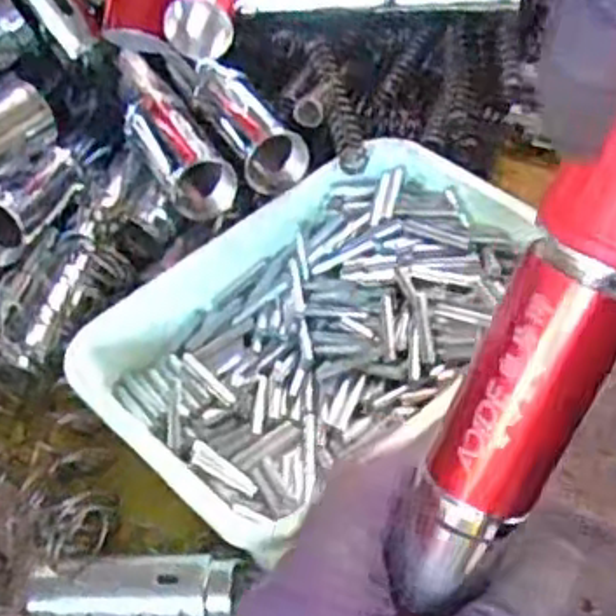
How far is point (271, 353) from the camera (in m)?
0.36
